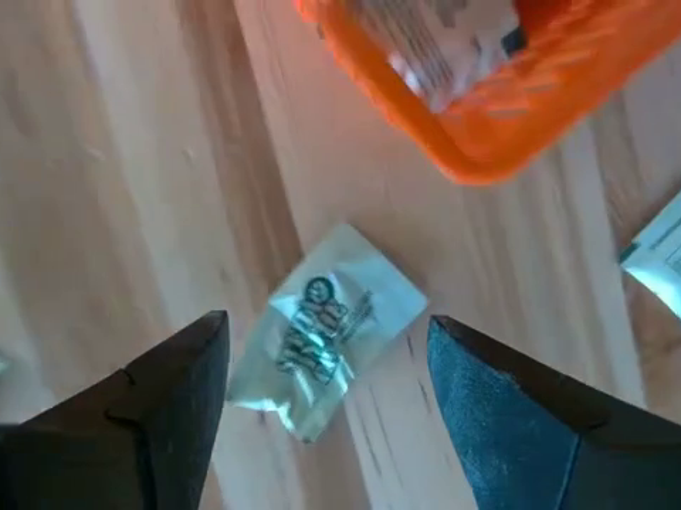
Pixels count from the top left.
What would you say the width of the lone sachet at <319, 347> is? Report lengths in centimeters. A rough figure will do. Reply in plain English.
For the lone sachet at <319, 347>, the width is 4 cm.

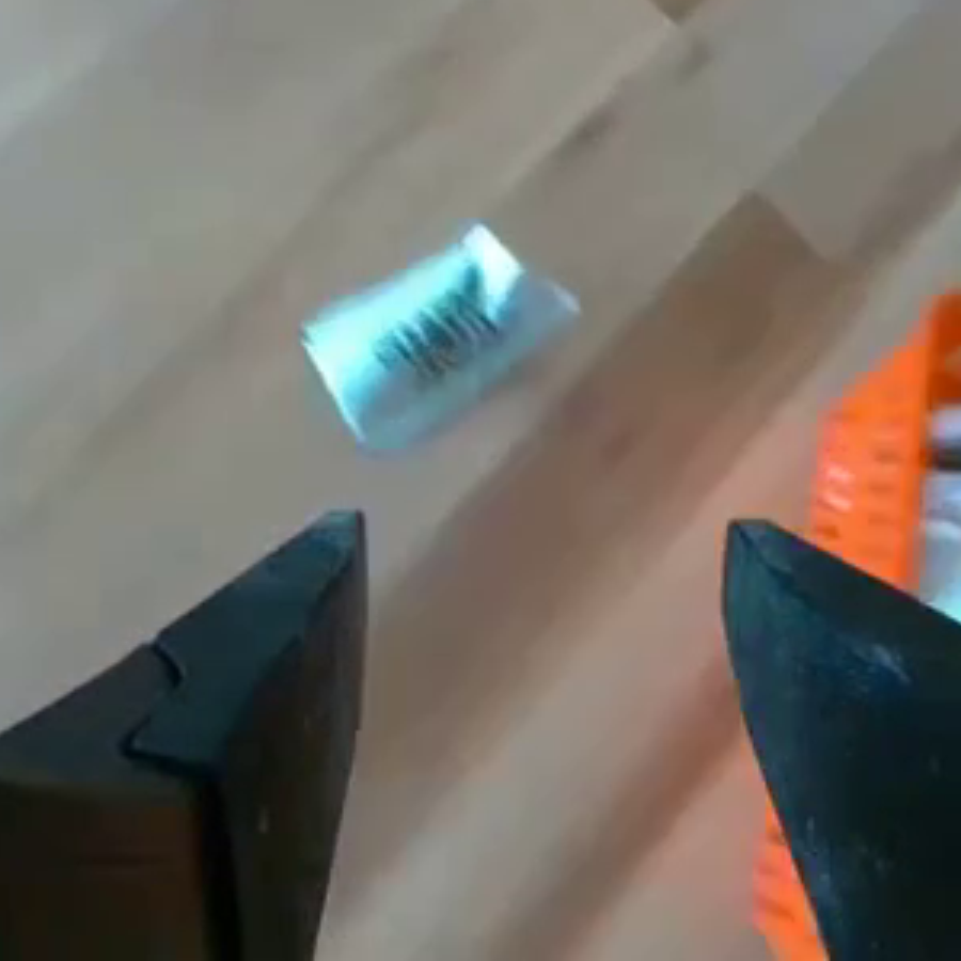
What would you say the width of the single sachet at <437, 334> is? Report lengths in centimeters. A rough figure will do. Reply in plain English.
For the single sachet at <437, 334>, the width is 4 cm.

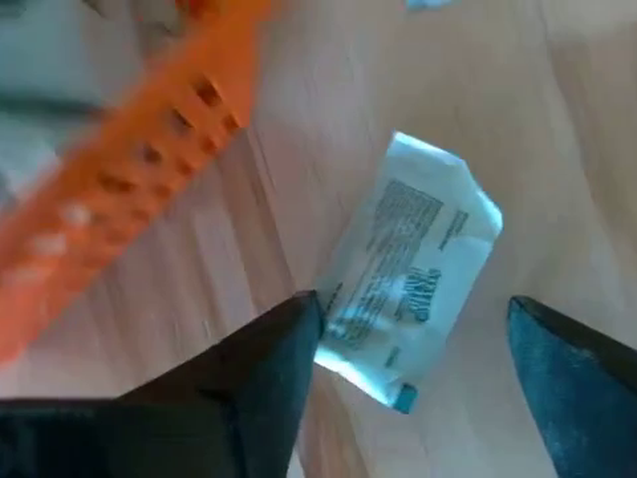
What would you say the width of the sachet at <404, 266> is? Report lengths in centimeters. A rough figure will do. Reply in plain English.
For the sachet at <404, 266>, the width is 3 cm.

